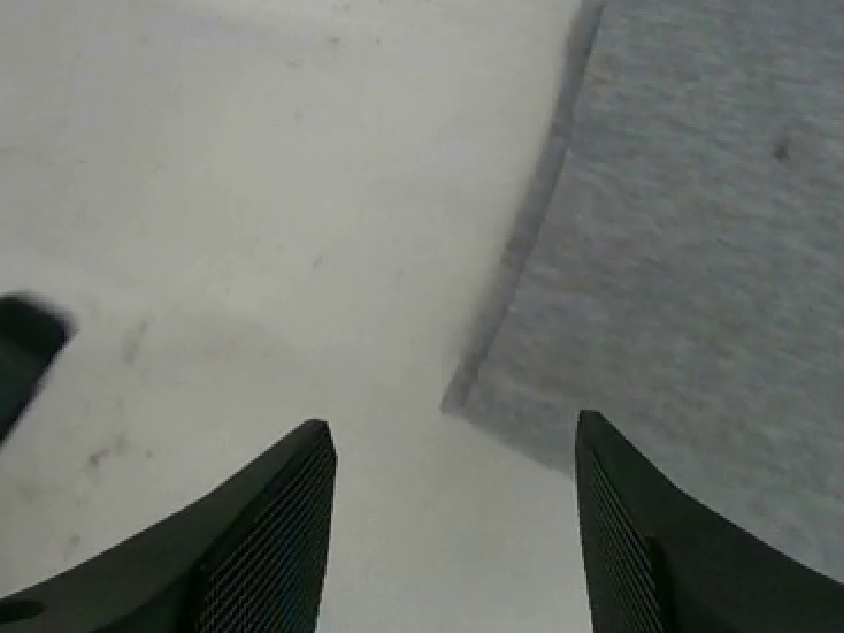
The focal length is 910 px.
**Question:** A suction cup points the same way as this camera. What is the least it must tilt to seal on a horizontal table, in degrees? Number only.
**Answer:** 27

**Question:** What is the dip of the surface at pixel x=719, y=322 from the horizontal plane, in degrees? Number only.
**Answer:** 0

